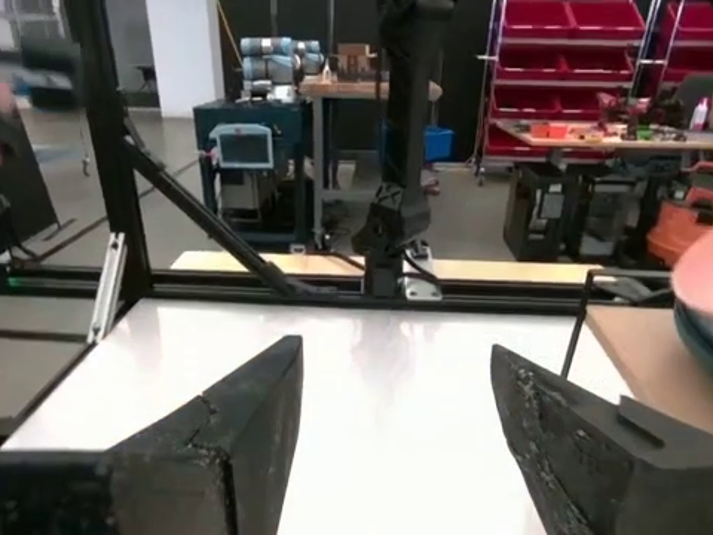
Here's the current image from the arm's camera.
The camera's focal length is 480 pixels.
Prompt: Answer this for the image: the spot at 373,63 closer to the camera than the spot at 235,375?
Response: No.

Prompt: Distance of the spot at 421,351 from the lens? I need it in centimetres. Just the number.
Response: 59.3

Prompt: Estimate how far from the lens the spot at 605,159 is. I need it in centimetres. Just the number.
Response: 287.8

Prompt: Guess how far the spot at 467,335 is from the lens. I need it in centimetres. Just the number.
Response: 62.9

